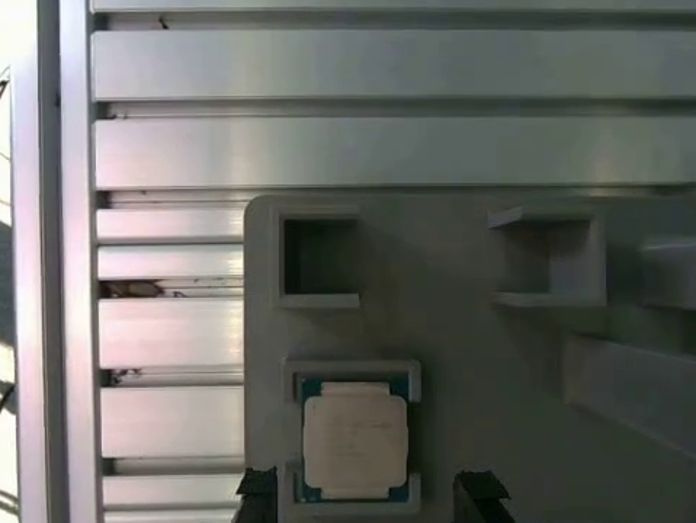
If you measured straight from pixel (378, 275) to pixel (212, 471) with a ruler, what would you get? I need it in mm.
115 millimetres

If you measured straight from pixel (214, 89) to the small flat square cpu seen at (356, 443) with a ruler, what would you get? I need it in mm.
165 millimetres

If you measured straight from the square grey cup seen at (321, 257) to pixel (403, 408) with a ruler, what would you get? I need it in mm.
72 millimetres

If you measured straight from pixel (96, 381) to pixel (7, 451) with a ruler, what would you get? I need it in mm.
999 millimetres

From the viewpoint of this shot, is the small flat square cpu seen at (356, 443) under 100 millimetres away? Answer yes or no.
No

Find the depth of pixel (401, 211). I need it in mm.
252 millimetres

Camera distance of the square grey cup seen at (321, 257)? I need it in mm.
250 millimetres

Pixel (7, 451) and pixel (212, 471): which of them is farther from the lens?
Pixel (7, 451)

